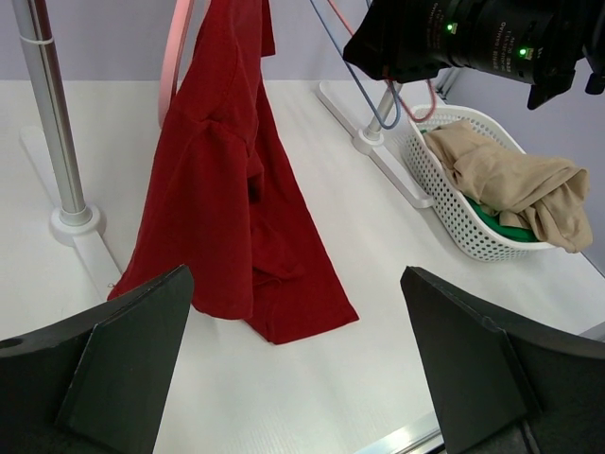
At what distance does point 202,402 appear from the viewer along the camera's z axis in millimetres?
395

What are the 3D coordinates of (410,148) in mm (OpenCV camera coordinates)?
(205, -159, 708)

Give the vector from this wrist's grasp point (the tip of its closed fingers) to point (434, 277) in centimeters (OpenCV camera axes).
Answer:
(4.7, -0.3, -2.1)

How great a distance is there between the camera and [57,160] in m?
0.383

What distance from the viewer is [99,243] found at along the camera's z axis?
45.5 cm

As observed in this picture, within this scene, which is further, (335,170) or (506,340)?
(335,170)

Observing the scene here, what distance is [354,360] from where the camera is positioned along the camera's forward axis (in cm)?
46.8

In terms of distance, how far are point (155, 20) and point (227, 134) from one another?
550 millimetres

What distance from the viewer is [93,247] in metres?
0.450

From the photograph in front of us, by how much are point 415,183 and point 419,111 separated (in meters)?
0.158

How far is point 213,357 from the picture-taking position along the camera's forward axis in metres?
0.426

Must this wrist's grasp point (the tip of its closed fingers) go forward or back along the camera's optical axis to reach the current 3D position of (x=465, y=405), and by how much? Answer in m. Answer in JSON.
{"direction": "back", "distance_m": 0.052}

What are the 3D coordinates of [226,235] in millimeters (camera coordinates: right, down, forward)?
(-53, 4, 254)

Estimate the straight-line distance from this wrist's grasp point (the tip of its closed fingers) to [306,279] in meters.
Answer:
0.372

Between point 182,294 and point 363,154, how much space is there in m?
0.642

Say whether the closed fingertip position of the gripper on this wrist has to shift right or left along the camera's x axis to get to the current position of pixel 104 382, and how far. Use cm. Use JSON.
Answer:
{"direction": "left", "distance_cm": 4.4}

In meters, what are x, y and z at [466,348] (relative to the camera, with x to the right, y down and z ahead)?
(0.043, 0.031, 0.096)

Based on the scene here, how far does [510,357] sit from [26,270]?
512 mm

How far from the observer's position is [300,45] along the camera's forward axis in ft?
2.527

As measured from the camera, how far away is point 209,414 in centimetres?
39.0

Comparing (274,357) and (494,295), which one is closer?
(274,357)

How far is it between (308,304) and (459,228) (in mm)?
300

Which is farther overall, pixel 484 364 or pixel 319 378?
pixel 319 378

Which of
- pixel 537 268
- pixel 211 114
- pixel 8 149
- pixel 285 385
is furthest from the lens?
pixel 537 268

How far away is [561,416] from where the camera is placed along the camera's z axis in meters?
0.063

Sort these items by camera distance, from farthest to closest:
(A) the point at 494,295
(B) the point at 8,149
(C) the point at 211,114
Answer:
1. (A) the point at 494,295
2. (B) the point at 8,149
3. (C) the point at 211,114
